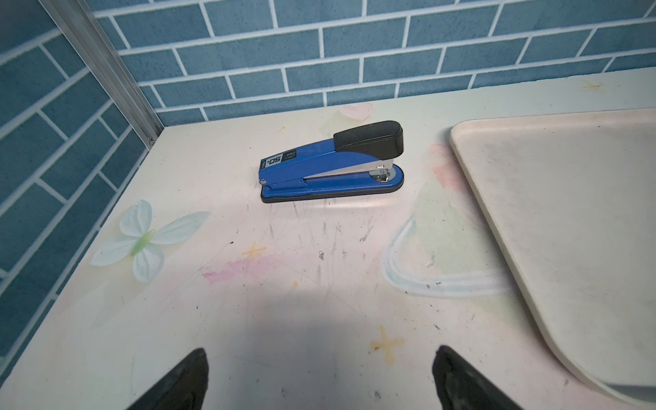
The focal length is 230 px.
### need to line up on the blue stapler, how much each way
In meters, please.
right: 0.027 meters, up: 0.032 meters

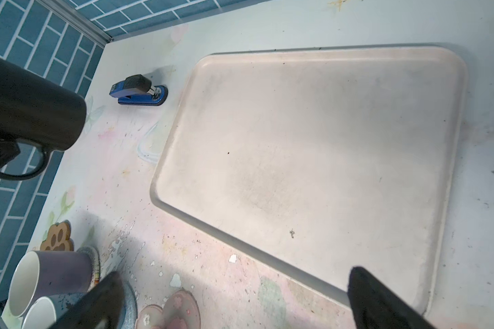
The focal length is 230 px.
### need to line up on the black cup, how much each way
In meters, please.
left: 0.198 meters, up: 0.028 meters

